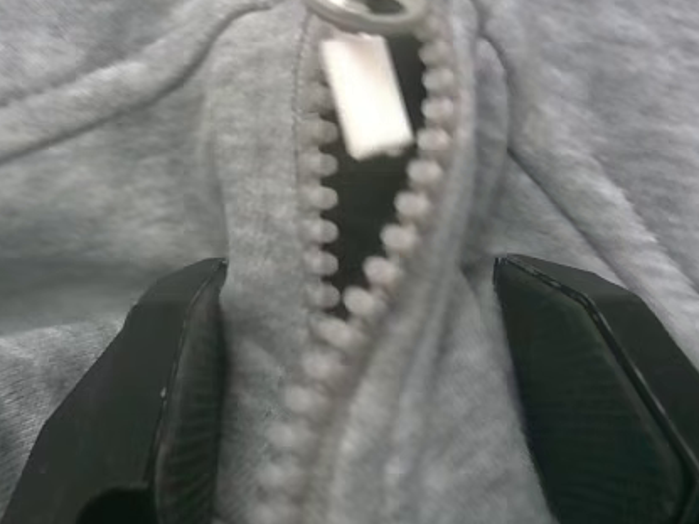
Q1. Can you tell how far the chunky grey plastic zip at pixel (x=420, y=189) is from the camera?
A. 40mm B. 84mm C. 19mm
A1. B

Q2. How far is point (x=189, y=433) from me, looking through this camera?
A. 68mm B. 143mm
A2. A

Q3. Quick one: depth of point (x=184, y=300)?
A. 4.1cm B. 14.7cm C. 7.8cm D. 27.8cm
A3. C

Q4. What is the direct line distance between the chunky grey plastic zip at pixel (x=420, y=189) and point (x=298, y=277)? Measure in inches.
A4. 0.7in

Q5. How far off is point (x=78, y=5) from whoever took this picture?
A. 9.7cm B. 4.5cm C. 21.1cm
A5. A

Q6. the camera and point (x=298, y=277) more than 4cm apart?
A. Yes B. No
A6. A

